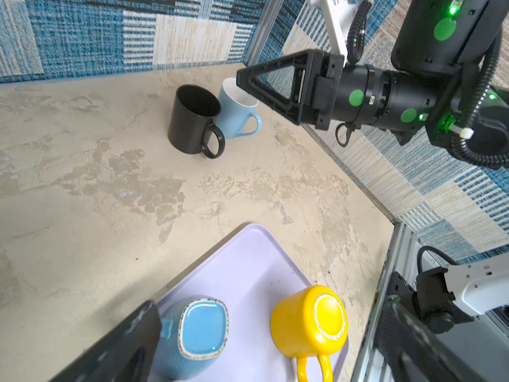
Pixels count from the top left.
Were the photo printed and hung upside down on a wall, which of the black mug at (204, 105) or the yellow mug at (310, 316) would be seen nearer the ceiling? Answer: the yellow mug
In top-left-origin pixel coordinates, is the y of the yellow mug at (310, 316) minus the y of the black mug at (204, 105) negative or positive? Answer: positive
Sweeping a vertical line from the image's left edge toward its right, would it reach the yellow mug at (310, 316) before the black mug at (204, 105)? Answer: no
